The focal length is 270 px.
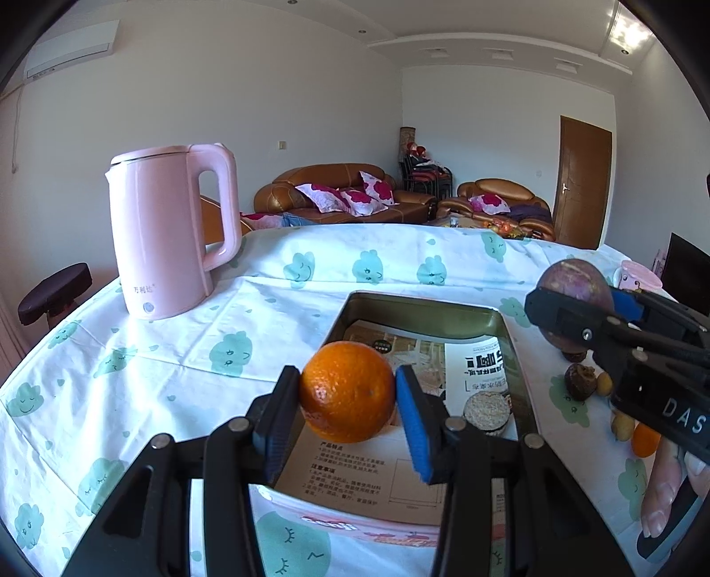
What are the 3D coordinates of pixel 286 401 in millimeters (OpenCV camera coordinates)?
(-22, 36, 92)

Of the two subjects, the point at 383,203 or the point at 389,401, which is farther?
the point at 383,203

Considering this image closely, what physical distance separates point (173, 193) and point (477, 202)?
3.43 meters

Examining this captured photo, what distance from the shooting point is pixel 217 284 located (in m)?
0.38

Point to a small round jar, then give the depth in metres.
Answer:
[486,411], 0.149 metres

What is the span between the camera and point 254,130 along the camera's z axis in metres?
2.03

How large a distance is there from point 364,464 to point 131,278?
0.34 m

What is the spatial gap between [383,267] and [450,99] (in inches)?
176.09

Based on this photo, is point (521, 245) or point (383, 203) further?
point (383, 203)

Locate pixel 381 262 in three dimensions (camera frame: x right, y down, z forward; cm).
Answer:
(4.9, -5.8, 38.0)

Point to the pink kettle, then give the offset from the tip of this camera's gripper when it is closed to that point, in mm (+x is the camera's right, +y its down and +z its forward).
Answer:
(164, 231), offset (-221, -122, 136)

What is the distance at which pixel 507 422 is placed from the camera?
0.464ft

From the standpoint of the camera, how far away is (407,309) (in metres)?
0.26

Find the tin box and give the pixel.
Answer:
(426, 311)

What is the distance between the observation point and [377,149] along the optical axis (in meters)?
3.47

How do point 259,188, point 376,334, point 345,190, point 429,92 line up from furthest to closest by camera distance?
point 429,92 → point 345,190 → point 259,188 → point 376,334

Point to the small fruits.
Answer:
(581,382)

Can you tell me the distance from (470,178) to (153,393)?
4.41 metres

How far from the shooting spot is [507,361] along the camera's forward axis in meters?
0.19

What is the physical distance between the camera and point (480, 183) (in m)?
3.21

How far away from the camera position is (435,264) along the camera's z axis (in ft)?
1.23
